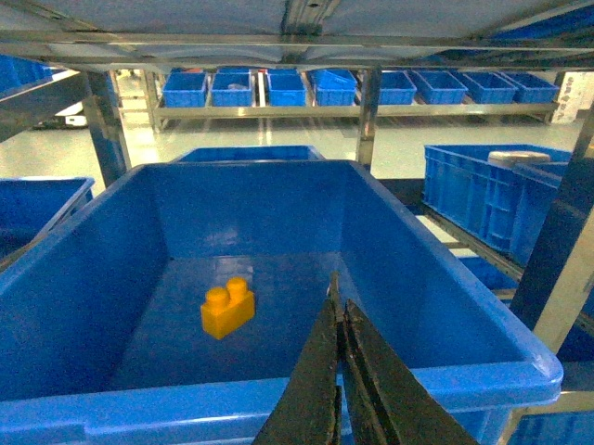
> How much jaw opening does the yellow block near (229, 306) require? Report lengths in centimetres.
7.2
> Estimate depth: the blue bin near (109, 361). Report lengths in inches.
16.2
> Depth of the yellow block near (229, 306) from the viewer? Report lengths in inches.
18.4
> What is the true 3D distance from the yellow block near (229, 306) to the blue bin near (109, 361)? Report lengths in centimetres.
14.3
